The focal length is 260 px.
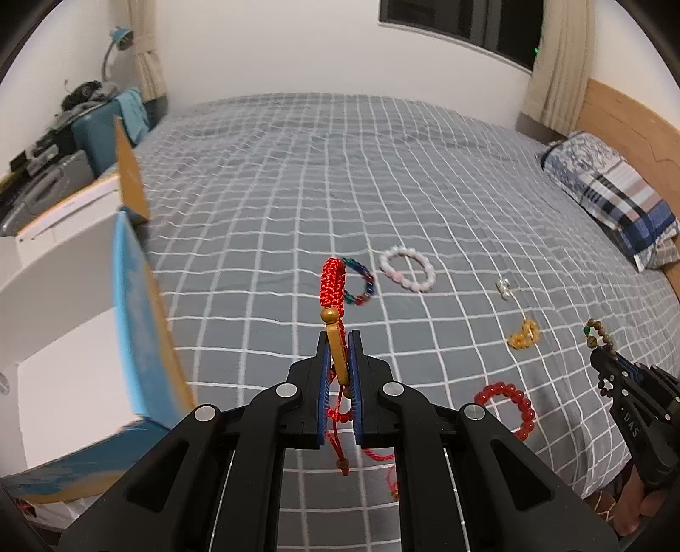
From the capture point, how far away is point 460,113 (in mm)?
952

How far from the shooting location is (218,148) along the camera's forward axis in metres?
0.632

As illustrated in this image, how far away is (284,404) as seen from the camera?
2.69 inches

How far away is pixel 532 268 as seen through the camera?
0.352m

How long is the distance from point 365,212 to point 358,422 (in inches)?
15.08

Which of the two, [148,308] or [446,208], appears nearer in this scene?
[148,308]

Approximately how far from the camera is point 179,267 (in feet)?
1.000

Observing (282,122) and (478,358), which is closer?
(478,358)

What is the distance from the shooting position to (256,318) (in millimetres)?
261

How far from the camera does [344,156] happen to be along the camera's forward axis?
60.9cm

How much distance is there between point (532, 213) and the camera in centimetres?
49.9

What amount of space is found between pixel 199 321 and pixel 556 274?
54.9cm

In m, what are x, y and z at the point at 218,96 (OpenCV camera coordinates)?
(-0.535, -0.815, 0.865)

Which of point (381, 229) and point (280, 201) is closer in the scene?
point (381, 229)

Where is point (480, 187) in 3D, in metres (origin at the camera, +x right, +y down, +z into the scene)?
(0.366, -0.236, 0.569)

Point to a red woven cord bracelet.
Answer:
[332, 285]

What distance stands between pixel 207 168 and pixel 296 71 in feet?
2.205

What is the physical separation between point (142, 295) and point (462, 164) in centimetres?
80.9
